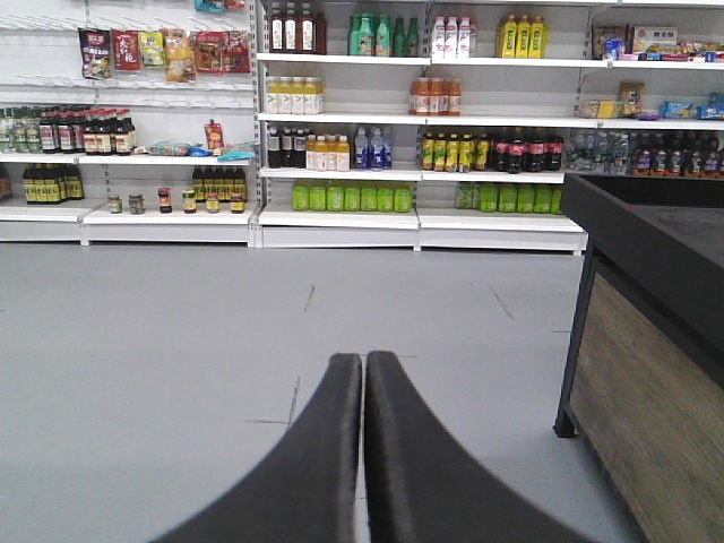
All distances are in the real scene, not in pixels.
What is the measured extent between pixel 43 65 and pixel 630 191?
3100 mm

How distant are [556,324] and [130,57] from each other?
8.485 feet

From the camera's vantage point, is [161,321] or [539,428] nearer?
[539,428]

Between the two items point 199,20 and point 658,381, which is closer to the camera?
point 658,381

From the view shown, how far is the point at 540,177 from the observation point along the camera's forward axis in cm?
301.4

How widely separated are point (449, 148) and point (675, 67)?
115.1 centimetres

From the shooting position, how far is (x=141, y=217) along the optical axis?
3.052 metres

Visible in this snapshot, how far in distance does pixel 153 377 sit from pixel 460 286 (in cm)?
140.5

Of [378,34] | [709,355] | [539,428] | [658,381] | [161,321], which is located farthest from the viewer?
[378,34]

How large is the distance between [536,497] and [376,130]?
2.120 meters

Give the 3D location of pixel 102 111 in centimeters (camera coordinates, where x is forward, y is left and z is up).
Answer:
(307.5, 140.5, 78.3)

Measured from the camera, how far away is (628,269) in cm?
110.2

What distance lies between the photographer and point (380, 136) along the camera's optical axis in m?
3.025

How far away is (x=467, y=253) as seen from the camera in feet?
9.996

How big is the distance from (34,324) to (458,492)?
2.463m

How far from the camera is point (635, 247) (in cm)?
106.8

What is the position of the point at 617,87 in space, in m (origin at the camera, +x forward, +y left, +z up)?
(3.152, -1.442, 0.937)

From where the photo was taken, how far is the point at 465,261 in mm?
2933

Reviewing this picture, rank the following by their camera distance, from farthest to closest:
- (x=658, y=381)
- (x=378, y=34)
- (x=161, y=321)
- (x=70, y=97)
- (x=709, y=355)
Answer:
(x=70, y=97)
(x=378, y=34)
(x=161, y=321)
(x=658, y=381)
(x=709, y=355)

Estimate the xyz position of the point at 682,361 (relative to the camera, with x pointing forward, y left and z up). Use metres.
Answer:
(1.012, -0.580, -0.193)

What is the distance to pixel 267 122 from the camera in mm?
3164

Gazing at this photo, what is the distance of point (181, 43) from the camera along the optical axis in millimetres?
3040

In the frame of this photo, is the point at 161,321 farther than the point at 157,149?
No
